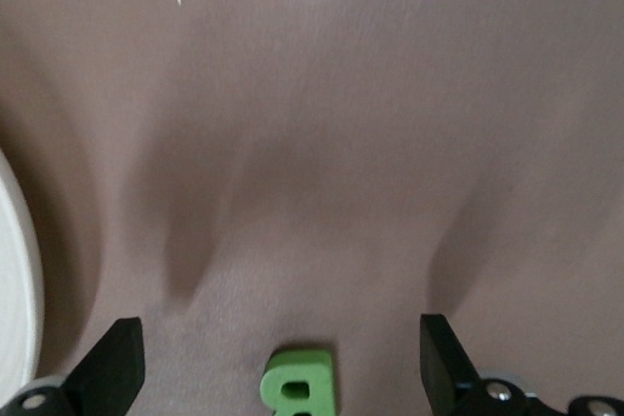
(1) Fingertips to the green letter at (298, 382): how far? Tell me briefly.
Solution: Straight-line range from the fingertips to the green letter at (298, 382): 2.2 cm.
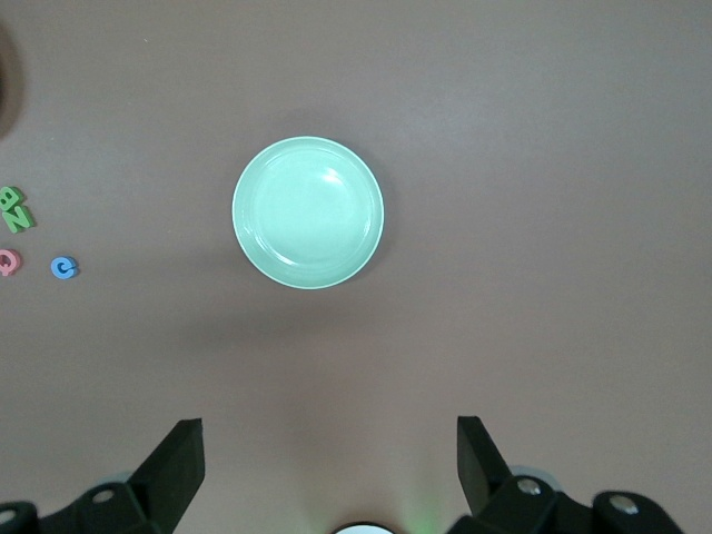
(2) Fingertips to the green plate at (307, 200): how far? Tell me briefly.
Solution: Straight-line range from the fingertips to the green plate at (307, 200): 44.3 cm.
